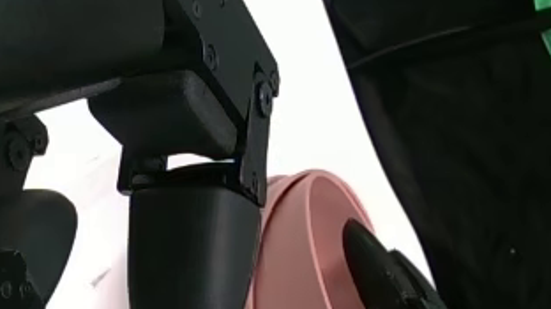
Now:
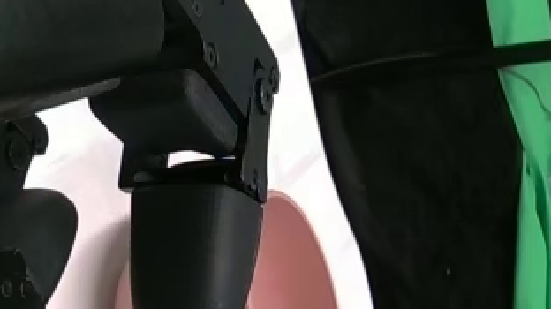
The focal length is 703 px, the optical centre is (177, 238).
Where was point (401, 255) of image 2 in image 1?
[460, 238]
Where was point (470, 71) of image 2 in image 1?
[512, 39]
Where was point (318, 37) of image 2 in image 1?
[349, 25]
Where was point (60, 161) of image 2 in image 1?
[94, 163]
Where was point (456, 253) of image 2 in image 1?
[518, 230]
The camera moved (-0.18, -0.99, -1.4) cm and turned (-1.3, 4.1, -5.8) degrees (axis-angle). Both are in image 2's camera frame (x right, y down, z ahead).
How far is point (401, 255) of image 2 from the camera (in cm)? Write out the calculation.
Match in image 1: (460, 238)
Lens distortion: small
Corrected for the turn = (460, 238) rotated by (1.3, -4.1, 5.8) degrees = (403, 248)
Disparity in y = 248 - 255 = -7 px, too small to triangulate
Estimated depth: about 100.4 cm
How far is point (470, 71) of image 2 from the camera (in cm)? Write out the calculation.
Match in image 1: (512, 39)
Lens distortion: small
Corrected for the turn = (512, 39) rotated by (1.3, -4.1, 5.8) degrees = (473, 60)
Disparity in y = 60 - 71 = -11 px
Pixels from centre = 60 - 238 = -178 px
Depth = (focal length * move down - pixels from centre * move ahead) / disparity = (703 * (-0.99) - (-178) * (-1.4)) / (-11) = (-695.97 - 249.2) / (-11) = -945.17 / (-11) = 85.9 cm
